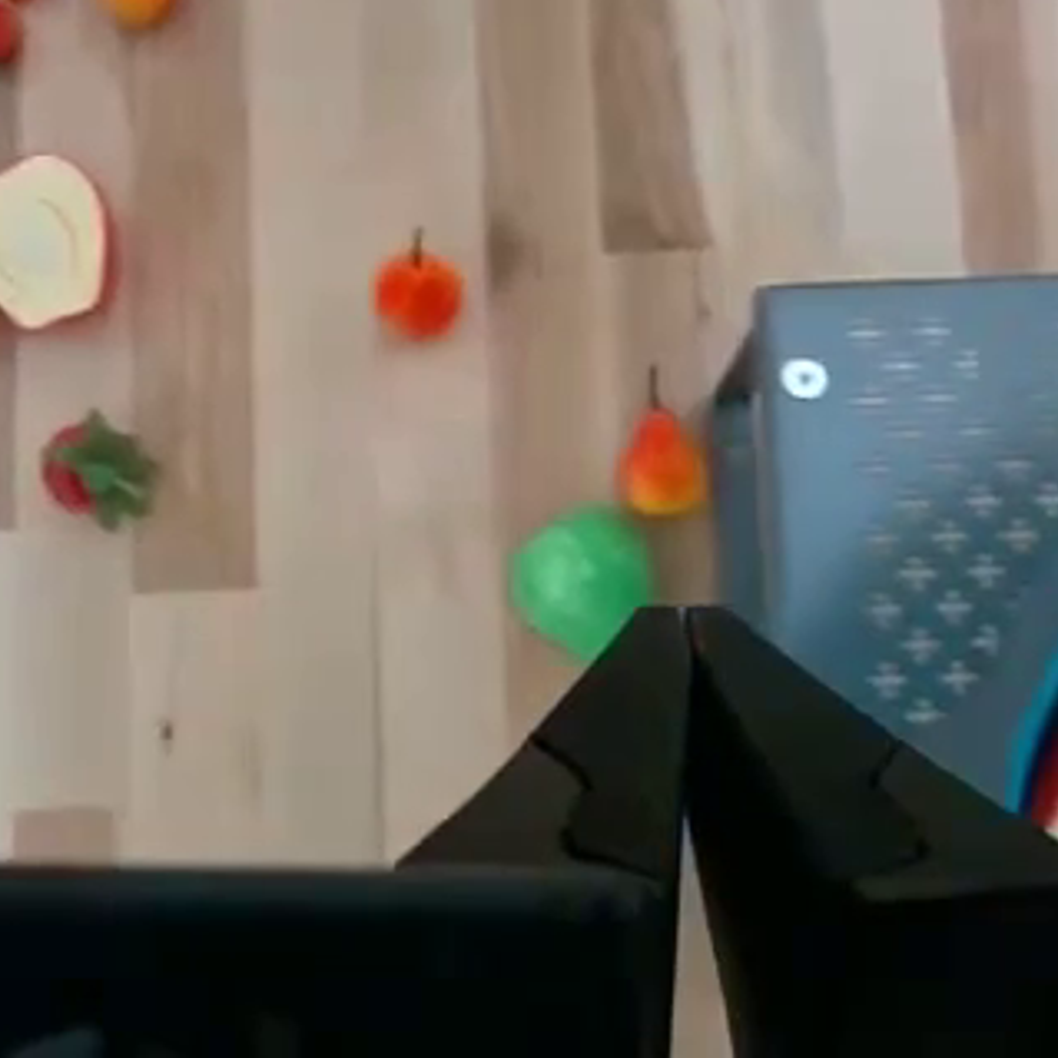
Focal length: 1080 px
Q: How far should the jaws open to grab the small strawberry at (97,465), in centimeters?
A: That'd be about 4.1 centimeters.
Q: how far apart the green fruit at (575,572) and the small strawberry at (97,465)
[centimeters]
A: The distance is about 16.6 centimeters.
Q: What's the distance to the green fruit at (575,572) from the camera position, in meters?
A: Somewhere near 0.363 meters.
